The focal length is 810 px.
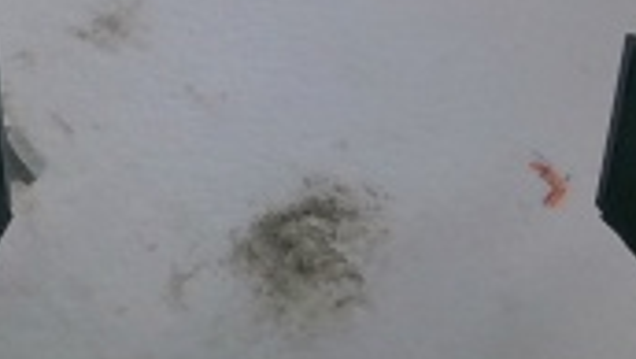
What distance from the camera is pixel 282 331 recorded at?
0.154 m

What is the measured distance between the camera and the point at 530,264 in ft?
0.546

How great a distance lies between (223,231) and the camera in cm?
16.4

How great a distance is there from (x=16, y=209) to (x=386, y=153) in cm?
7.9

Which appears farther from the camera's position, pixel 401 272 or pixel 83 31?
pixel 83 31

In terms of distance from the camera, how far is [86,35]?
18.9 cm

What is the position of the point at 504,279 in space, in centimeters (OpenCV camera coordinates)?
(3.6, 1.9, 16.4)

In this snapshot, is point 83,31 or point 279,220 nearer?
point 279,220

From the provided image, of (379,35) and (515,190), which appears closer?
(515,190)

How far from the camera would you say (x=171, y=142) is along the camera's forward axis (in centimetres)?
17.4

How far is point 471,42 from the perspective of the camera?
19.8 cm

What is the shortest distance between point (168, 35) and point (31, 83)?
1.36 inches

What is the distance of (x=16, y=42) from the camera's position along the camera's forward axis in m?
0.186

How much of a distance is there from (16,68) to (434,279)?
0.105 meters

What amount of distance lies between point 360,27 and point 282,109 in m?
0.032

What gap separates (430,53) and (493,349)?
7.2 centimetres

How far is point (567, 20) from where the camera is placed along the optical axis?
20.5cm

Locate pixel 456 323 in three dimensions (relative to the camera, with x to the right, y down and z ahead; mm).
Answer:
(25, 26, 158)

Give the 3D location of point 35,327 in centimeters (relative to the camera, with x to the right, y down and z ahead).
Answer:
(-5.3, 2.7, 14.9)

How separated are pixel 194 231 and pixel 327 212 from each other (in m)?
0.027

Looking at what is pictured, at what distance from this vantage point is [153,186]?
16.8 centimetres
